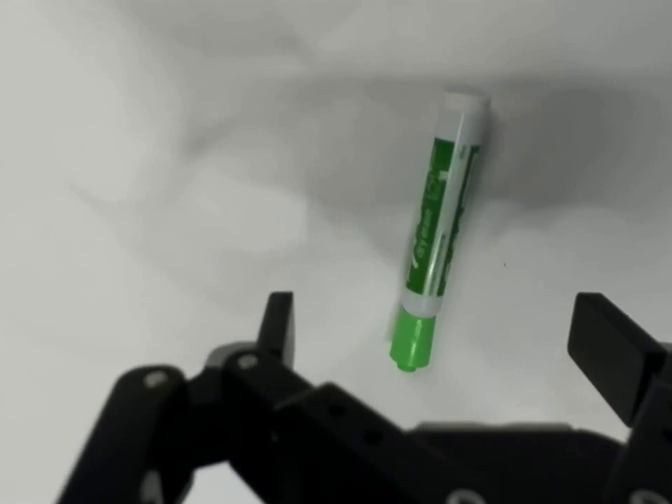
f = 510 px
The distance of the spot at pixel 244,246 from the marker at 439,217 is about 8.9 centimetres.
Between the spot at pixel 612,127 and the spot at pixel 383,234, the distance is 10.1 centimetres.
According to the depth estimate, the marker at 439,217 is 21.4 centimetres from the camera.
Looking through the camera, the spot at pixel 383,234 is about 22.9 centimetres away.
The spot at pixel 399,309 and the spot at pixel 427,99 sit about 9.4 centimetres from each other.
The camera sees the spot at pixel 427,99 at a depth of 21.1 centimetres.
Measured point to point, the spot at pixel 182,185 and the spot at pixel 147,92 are 4.2 centimetres apart.
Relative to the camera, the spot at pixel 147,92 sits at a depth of 22.0 centimetres.
